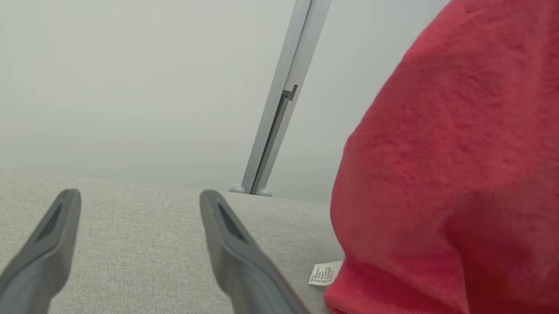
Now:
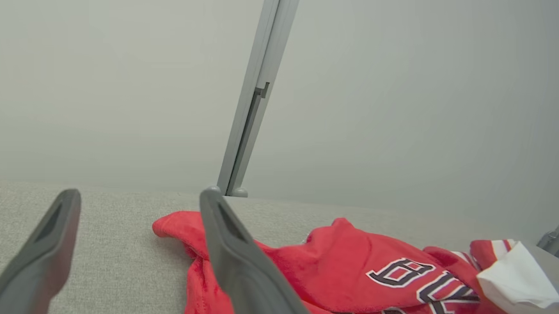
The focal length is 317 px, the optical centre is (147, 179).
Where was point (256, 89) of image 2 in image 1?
[284, 92]
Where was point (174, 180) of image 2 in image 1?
[199, 179]
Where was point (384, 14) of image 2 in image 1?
[416, 18]
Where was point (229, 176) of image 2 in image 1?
[254, 176]
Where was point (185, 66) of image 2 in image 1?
[215, 67]
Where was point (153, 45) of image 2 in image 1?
[184, 47]
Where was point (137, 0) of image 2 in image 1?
[170, 4]
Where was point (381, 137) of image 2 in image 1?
hidden
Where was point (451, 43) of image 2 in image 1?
hidden
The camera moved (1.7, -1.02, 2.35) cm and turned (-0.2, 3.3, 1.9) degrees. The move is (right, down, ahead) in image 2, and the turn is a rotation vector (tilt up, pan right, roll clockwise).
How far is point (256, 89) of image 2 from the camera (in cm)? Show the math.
In image 1: (284, 92)
Lens distortion: small
With the camera's turn undone = (284, 92) rotated by (0.2, -3.3, -1.9) degrees = (260, 89)
Disparity in x = 260 - 256 = 4 px, too small to triangulate
Depth by eye ≈ 70.0 cm
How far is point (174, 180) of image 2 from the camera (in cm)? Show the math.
In image 1: (199, 179)
Lens distortion: small
With the camera's turn undone = (199, 179) rotated by (0.2, -3.3, -1.9) degrees = (180, 176)
Disparity in x = 180 - 174 = 6 px, too small to triangulate
Depth by eye ≈ 77.6 cm
